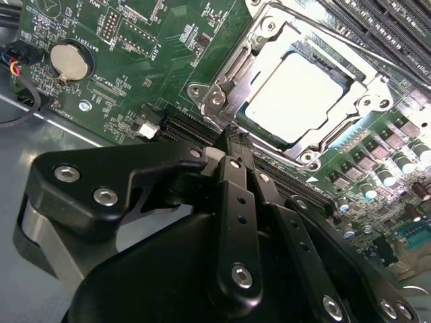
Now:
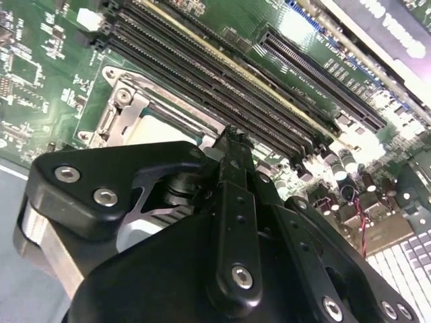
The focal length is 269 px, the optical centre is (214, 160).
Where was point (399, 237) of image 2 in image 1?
out of view
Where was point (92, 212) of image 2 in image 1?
on the gripper
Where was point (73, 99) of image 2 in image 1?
[194, 39]
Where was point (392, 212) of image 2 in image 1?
out of view
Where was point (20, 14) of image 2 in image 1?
out of view
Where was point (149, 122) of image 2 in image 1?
[291, 65]
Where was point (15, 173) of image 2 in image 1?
[96, 145]
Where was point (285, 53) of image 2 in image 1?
out of view
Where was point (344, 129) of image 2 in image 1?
out of view
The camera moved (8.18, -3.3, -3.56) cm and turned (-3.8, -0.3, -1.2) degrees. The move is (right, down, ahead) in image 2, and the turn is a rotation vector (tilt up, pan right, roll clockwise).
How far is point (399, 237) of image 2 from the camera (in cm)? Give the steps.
Same point in image 1: out of view, so can't triangulate
Estimated depth ~ 17.7 cm
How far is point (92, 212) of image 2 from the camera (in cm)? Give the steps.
Same point in image 1: it moves with the camera, so can't triangulate
Estimated depth ~ 6.5 cm
